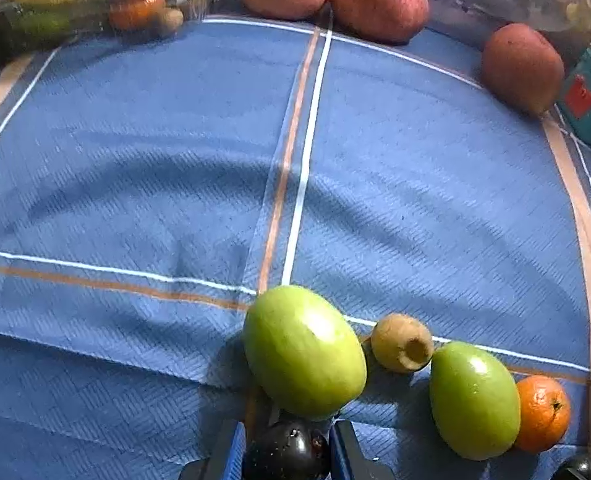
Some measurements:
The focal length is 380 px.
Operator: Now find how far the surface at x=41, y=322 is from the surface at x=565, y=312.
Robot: That's roughly 27.1 cm.
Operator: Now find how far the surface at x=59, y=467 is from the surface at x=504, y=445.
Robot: That's roughly 17.9 cm.
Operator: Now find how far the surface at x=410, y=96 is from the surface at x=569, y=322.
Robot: That's roughly 17.4 cm.
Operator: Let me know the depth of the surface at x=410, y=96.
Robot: It's roughly 23.9 cm from the lens.
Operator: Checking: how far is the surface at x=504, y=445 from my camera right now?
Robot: 11.7 cm from the camera.
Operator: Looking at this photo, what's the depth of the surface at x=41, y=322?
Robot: 13.4 cm or so.
